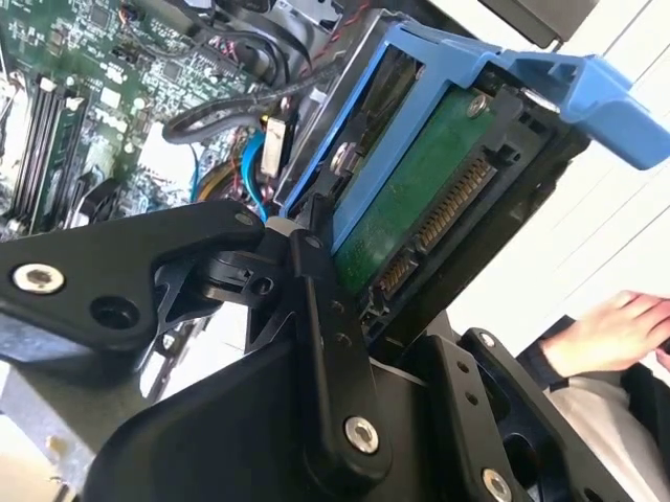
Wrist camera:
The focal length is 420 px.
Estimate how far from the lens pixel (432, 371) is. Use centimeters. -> 9.7 cm.
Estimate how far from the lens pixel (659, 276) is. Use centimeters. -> 45.0 cm.
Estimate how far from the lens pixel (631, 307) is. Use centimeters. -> 58.5 cm.
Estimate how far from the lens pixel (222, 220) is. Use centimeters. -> 10.3 cm.
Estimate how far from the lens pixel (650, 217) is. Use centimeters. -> 39.7 cm.
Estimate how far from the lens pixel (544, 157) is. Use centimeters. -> 8.3 cm.
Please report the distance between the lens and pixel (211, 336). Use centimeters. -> 27.2 cm.
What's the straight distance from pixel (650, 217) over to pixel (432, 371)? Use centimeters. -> 41.7 cm.
